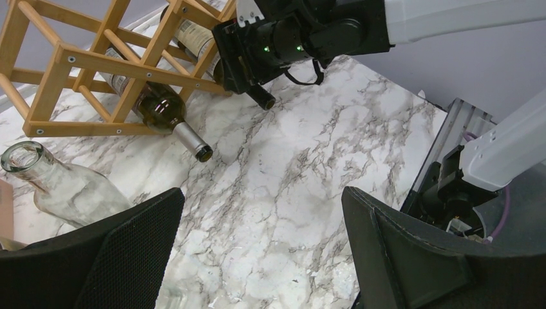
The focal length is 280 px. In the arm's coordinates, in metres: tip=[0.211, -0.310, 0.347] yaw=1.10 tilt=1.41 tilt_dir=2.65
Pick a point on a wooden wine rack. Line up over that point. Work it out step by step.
Wooden wine rack: pixel (35, 127)
Going straight down, the gripper lands at: (243, 279)
Gap right in the image ≈ -0.261 m
Gap up in the image ≈ 0.142 m
Image right, in the arm's axes = (cos(yaw), sin(yaw)) = (cos(1.10), sin(1.10)) = (0.454, 0.891)
Image up, in the arm's axes = (-sin(yaw), cos(yaw)) = (-0.891, 0.454)
Move = gap right × image right + gap up × image up = -0.261 × (0.454, 0.891) + 0.142 × (-0.891, 0.454) = (-0.245, -0.168) m
Goal = tip + move = (0.211, -0.310) + (-0.245, -0.168) = (-0.034, -0.478) m
Distance to move = √((-0.245)² + (-0.168)²) = 0.297 m
Lined up before the move (within 0.02 m)? 0.297 ≥ 0.02, so no
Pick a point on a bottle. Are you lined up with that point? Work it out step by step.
Bottle: pixel (76, 196)
Going straight down, the gripper lands at: (243, 279)
Gap right in the image ≈ -0.169 m
Gap up in the image ≈ 0.045 m
Image right, in the arm's axes = (cos(yaw), sin(yaw)) = (cos(1.10), sin(1.10)) = (0.454, 0.891)
Image up, in the arm's axes = (-sin(yaw), cos(yaw)) = (-0.891, 0.454)
Move = gap right × image right + gap up × image up = -0.169 × (0.454, 0.891) + 0.045 × (-0.891, 0.454) = (-0.117, -0.130) m
Goal = tip + move = (0.211, -0.310) + (-0.117, -0.130) = (0.094, -0.440) m
Distance to move = √((-0.117)² + (-0.130)²) = 0.175 m
Lined up (within 0.02 m)? 0.175 ≥ 0.02, so no
